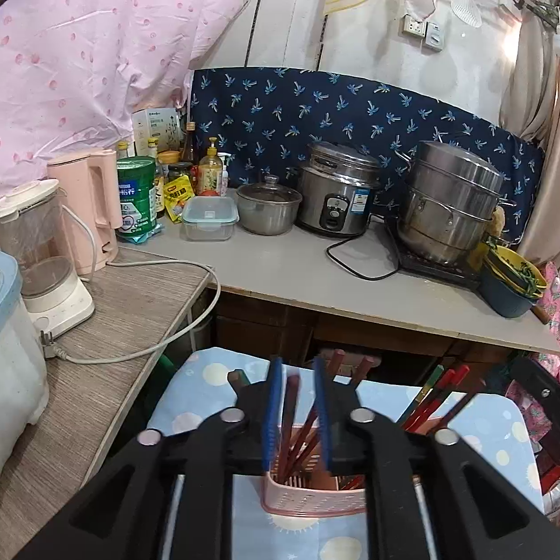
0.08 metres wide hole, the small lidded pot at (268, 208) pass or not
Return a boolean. false
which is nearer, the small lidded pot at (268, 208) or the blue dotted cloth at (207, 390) the blue dotted cloth
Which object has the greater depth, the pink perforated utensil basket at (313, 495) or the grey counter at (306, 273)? the grey counter
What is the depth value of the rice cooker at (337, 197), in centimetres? 72.2 centimetres
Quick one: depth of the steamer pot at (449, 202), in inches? 23.6 inches
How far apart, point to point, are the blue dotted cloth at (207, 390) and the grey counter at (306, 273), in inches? 13.8 inches
